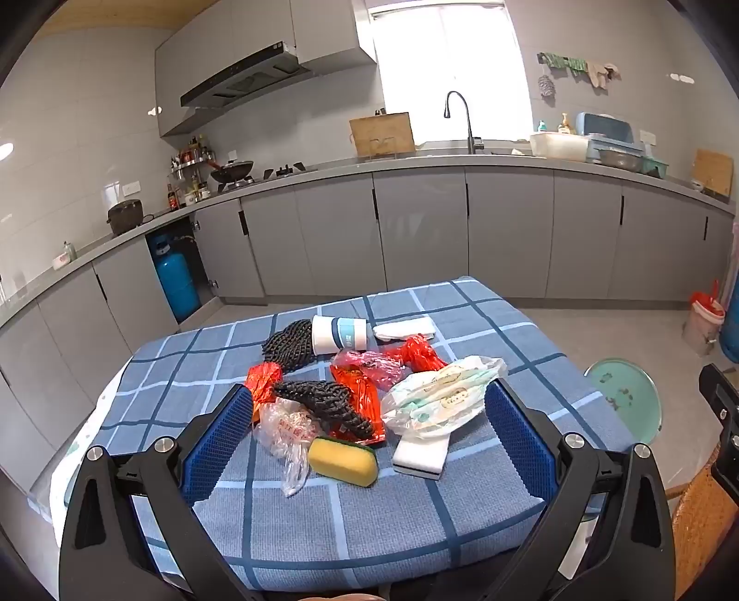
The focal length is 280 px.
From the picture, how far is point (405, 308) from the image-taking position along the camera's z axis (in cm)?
60.0

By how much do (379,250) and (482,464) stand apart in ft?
4.140

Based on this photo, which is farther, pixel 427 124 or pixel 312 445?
pixel 427 124

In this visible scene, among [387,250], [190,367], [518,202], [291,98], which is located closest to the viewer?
[190,367]

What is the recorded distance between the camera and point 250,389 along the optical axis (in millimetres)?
376

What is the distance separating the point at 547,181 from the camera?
1019 millimetres

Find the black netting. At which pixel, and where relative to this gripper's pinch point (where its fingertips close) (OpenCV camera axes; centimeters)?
(330, 405), offset (-3.7, 7.3, 15.8)

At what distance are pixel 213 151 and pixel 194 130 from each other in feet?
1.146

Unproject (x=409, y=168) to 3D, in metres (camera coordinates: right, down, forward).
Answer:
(0.199, -0.615, 1.192)

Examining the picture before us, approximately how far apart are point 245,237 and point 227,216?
191mm

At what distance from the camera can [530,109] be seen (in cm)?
127.3

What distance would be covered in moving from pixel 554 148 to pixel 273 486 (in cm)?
150.1

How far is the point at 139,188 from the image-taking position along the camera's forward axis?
5.253 feet

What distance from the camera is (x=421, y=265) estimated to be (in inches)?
55.92

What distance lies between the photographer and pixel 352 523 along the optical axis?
231mm

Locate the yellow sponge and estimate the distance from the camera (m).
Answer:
(343,461), 0.253 m

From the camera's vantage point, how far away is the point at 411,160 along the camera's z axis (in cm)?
116.6

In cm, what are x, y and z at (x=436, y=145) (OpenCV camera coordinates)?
(44.8, -100.2, 158.4)

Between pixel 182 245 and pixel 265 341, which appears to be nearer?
pixel 265 341
